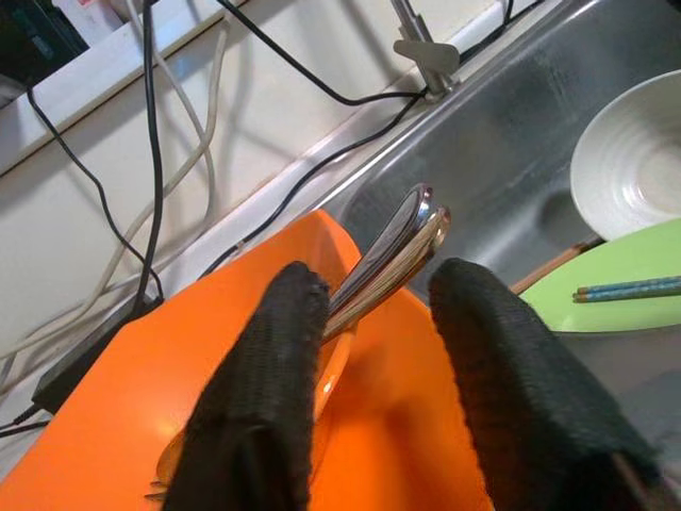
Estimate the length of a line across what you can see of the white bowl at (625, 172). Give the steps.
Actual size: about 12.9 cm
Endpoints: (625, 92), (625, 233)
Size in the image = 233 - 92 = 141 px
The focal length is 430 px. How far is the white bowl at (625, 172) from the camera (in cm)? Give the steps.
Depth = focal length * actual size / size in the image = 430 * 12.9 / 141 = 39.3 cm
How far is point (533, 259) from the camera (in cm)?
45.2
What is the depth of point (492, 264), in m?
0.46
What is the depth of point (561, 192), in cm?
48.7
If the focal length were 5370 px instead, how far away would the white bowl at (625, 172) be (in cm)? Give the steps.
Depth = focal length * actual size / size in the image = 5370 * 12.9 / 141 = 491.3 cm
